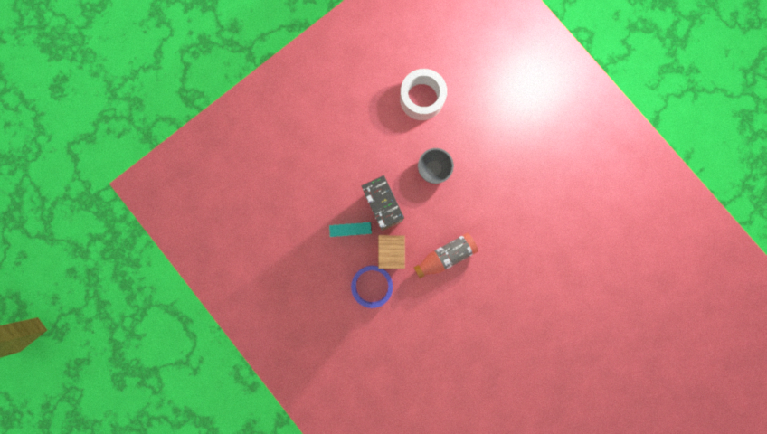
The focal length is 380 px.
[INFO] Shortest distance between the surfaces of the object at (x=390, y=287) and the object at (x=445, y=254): 2.3 inches
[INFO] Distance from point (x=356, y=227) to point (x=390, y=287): 6.3 inches
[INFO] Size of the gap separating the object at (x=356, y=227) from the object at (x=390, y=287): 2.9 inches
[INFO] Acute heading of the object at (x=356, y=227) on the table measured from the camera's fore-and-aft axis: 88 deg
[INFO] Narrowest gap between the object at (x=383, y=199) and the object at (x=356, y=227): 0.6 inches
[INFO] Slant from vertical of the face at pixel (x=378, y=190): 90 deg
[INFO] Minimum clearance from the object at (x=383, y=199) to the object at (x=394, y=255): 0.5 inches
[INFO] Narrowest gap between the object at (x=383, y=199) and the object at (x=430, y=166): 3.3 inches
